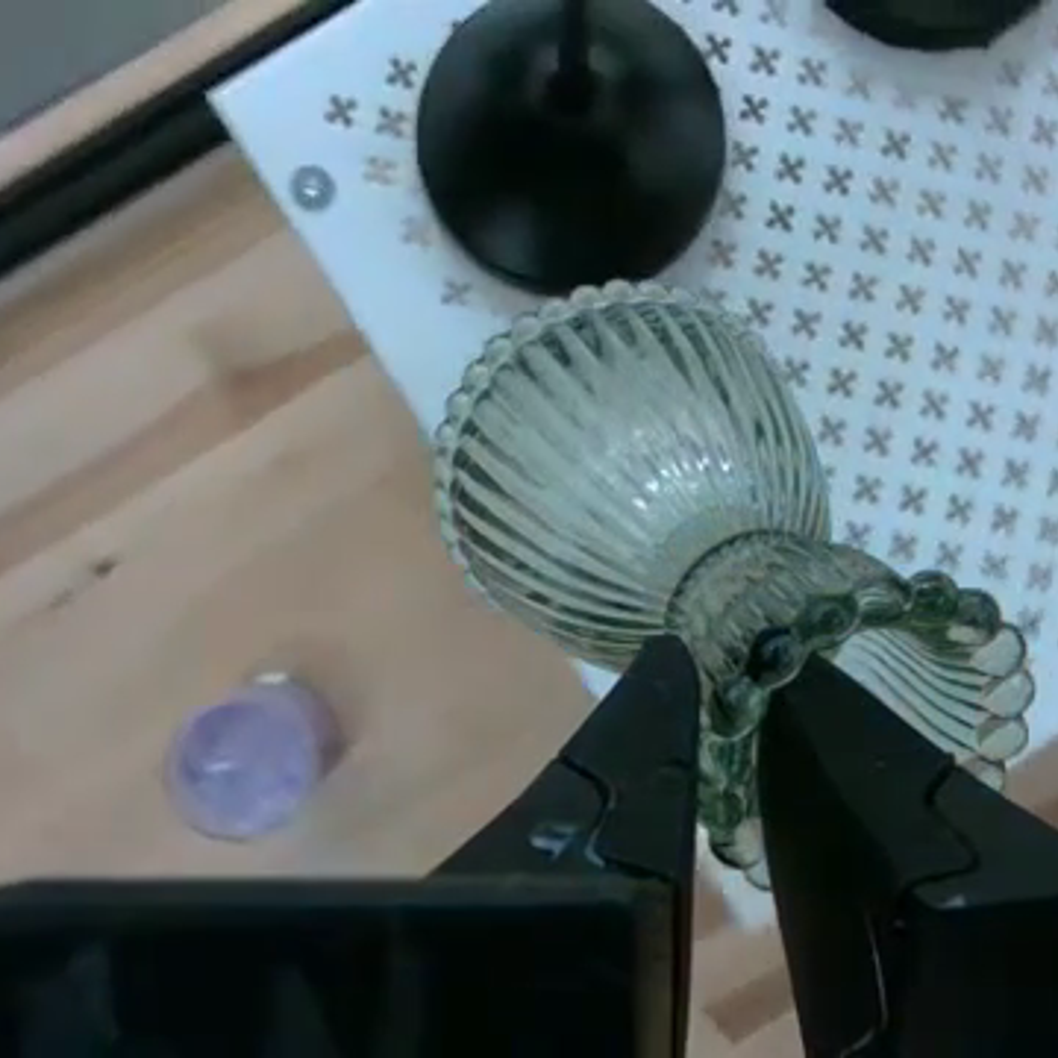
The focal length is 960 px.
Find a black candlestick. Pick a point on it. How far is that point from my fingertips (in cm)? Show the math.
Where the fingertips would meet: at (724, 704), depth ≈ 11.0 cm
Black candlestick: at (574, 127), depth ≈ 20.6 cm
Forward = object depth - fingertip depth = 20.6 - 11.0 = 9.6 cm
Right of the fingertips ≈ -2.3 cm
Down from the fingertips ≈ -10.8 cm
Total distance = sqrt(forward^2 + right^2 + down^2) = sqrt(9.6^2 + (-2.3)^2 + (-10.8)^2) = 14.6 cm
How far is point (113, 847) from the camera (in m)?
0.375
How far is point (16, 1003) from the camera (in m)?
0.035
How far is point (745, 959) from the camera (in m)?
0.387
